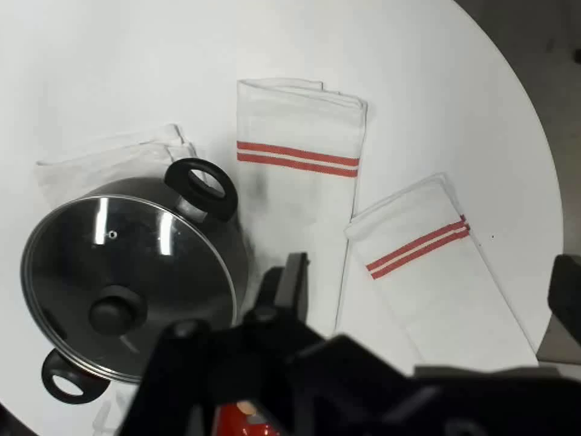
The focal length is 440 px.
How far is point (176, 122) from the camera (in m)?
0.540
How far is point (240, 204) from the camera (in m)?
0.574
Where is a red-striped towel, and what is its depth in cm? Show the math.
Position in the image: (411, 241)
Opposite edges: (392, 312), (486, 265)
Apparent size = √((486 − 392)² + (312 − 265)²) = 105 px
Real size ≈ 14.4 cm
Distance from the camera = focal length × real size ÷ apparent size = 440 × 14.4 ÷ 105 = 60.3 cm
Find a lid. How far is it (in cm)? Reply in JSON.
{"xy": [123, 270], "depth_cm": 47.7}
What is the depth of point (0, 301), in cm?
63.8
